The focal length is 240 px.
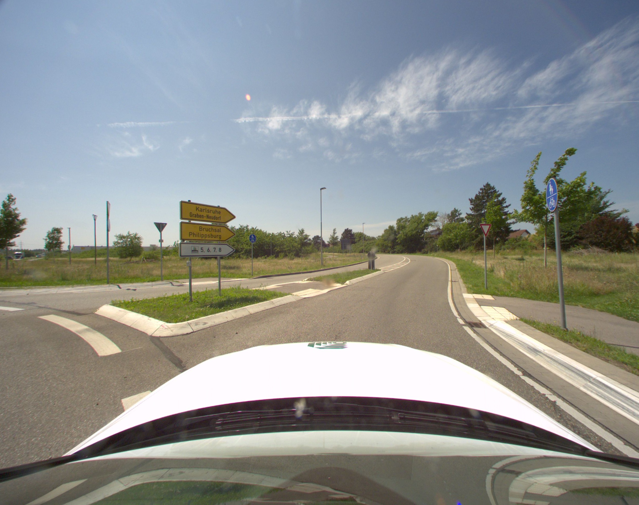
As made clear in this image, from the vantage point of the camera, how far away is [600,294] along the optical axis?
8.20 meters

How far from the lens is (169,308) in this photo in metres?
5.93

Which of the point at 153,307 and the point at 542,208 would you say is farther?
the point at 542,208

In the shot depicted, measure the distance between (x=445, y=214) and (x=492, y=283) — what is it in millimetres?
54978

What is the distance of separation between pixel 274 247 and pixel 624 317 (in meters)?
54.8

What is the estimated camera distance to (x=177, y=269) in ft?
65.8

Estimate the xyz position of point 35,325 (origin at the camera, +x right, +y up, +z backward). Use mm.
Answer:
(-6078, -1555, -5043)

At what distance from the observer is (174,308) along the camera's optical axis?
601 centimetres

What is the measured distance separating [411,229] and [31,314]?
69.8 m

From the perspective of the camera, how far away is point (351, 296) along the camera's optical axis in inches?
337

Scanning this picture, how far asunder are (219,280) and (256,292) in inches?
292

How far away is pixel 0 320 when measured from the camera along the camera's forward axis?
18.2 ft

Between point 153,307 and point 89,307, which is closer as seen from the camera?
point 153,307

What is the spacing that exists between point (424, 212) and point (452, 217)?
28.8ft

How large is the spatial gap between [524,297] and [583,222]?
125 ft

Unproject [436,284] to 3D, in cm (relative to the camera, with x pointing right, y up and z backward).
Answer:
(548, -161, -1168)

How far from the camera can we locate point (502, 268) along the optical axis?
13.8 m

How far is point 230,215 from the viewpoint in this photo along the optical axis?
7.70m

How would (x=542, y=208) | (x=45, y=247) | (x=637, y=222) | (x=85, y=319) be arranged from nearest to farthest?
(x=85, y=319) < (x=542, y=208) < (x=637, y=222) < (x=45, y=247)

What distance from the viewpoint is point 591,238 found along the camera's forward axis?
98.2 feet

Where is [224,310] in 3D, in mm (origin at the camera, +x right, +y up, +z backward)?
(-2358, -1387, -5653)

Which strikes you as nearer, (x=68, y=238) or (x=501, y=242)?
(x=68, y=238)

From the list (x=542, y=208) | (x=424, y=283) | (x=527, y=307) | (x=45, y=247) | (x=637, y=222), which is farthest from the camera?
(x=45, y=247)
